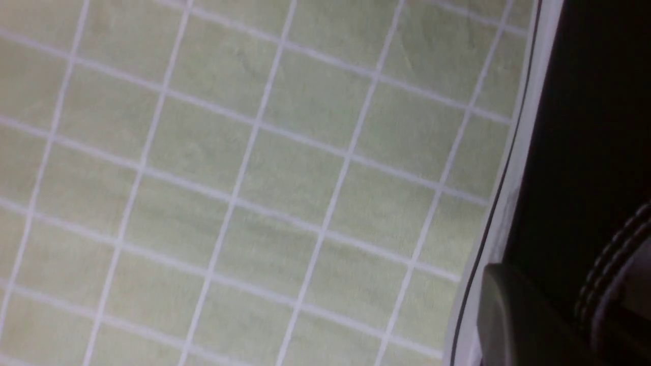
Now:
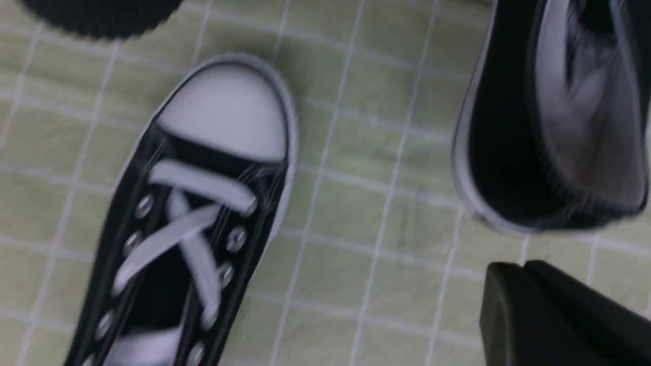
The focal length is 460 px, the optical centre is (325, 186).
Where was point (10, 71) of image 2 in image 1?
out of view
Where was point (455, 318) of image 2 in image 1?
out of view
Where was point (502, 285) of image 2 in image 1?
on the gripper
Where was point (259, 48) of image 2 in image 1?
out of view
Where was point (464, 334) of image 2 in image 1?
out of view
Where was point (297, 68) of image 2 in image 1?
out of view
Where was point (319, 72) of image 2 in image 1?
out of view
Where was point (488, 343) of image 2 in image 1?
on the gripper
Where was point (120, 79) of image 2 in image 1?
out of view
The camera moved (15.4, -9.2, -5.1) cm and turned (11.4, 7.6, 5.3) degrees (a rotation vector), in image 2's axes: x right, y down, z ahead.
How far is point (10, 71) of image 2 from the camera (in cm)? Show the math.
In image 1: out of view, so can't triangulate
Depth by eye ≈ 28.4 cm
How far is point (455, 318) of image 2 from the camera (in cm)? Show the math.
In image 1: out of view, so can't triangulate
Depth by eye ≈ 29.6 cm
